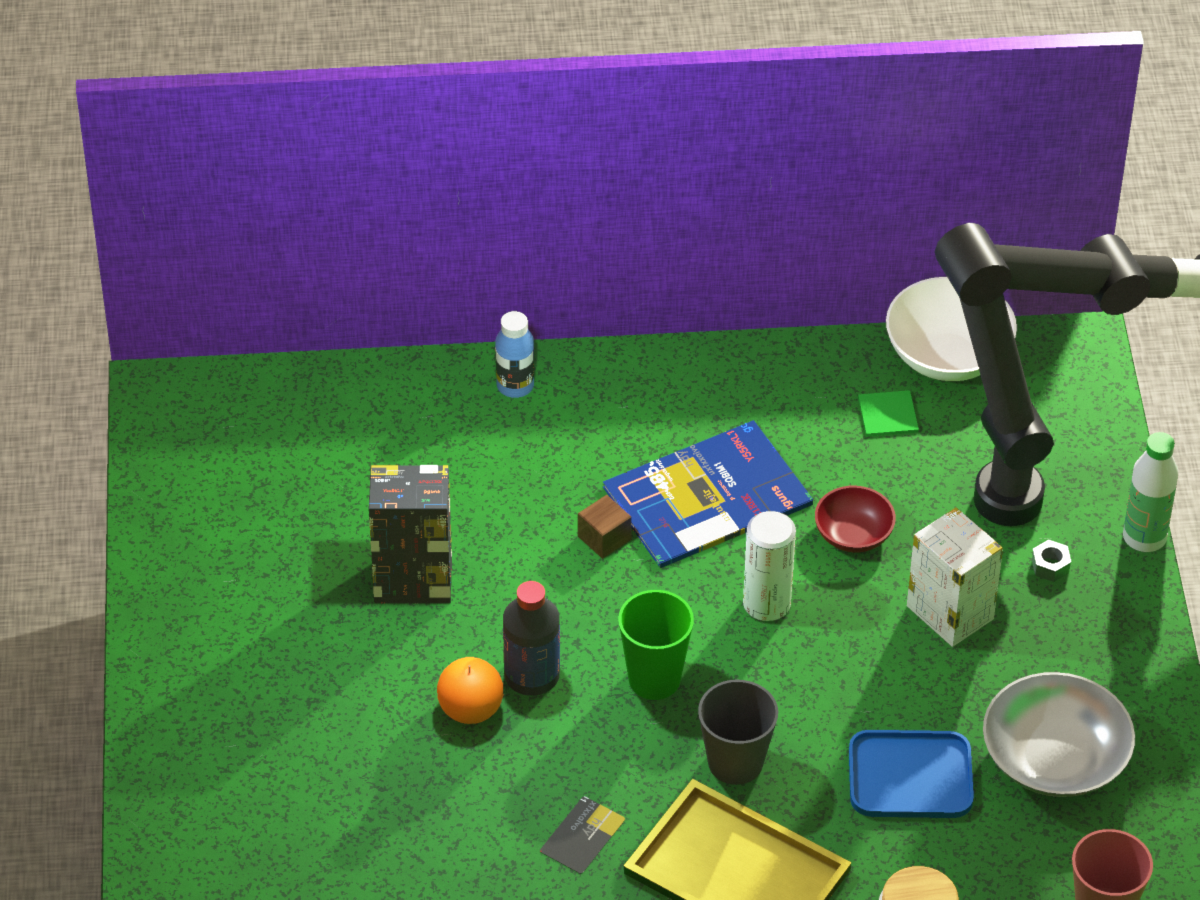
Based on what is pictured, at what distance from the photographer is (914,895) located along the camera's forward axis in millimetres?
3953

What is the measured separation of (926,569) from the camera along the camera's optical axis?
4256 millimetres

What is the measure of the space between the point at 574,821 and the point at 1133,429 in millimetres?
852

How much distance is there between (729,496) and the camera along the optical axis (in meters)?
4.425

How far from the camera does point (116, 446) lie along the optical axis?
14.705 feet

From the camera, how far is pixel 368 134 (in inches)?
177.06

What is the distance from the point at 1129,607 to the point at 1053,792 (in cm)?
30.8

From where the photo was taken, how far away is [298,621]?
4.315m

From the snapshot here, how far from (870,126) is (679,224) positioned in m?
0.266

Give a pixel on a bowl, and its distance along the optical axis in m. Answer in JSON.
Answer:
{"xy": [1058, 734], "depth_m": 4.214}

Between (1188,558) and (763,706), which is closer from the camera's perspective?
(763,706)

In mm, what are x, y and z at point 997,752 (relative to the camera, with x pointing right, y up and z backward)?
(426, -324, -4176)

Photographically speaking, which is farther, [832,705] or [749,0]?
[749,0]

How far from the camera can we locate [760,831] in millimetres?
4129

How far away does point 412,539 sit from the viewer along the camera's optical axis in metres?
4.248

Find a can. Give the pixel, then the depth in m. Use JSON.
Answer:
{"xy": [769, 566], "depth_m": 4.242}

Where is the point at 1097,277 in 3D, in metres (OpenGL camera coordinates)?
(0.533, 0.185, -4.179)

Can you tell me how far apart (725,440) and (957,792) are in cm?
54.6

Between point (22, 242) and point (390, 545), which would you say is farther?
point (22, 242)
